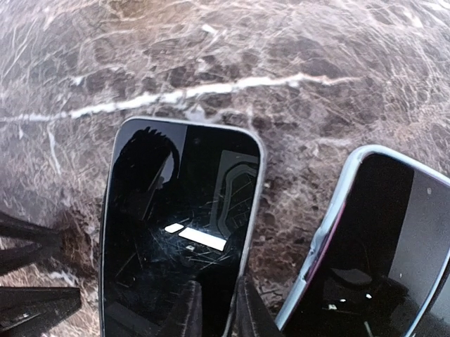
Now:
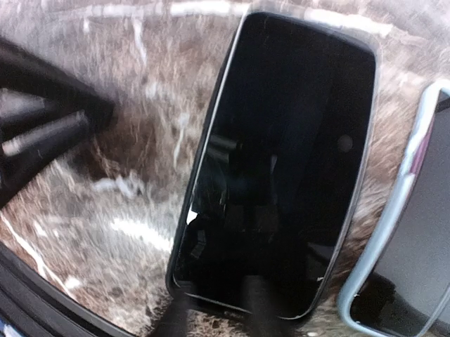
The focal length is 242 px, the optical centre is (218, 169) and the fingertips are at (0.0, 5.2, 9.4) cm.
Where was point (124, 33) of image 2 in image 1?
[44, 144]
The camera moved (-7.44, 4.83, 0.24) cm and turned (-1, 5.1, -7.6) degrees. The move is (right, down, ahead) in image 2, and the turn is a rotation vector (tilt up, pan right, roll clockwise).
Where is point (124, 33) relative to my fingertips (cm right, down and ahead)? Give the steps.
In image 1: (44, 144)
Lens distortion: too large to triangulate
Depth ~ 12.8 cm
Right of the camera ~ -6.0 cm
Down from the camera ~ -8.6 cm
From the fingertips = (right, down, depth) - fingertips = (-6.0, -8.6, 12.8) - (0.0, 5.2, 9.4) = (-6.0, -13.8, 3.4) cm
Is that point where the fingertips would close? no
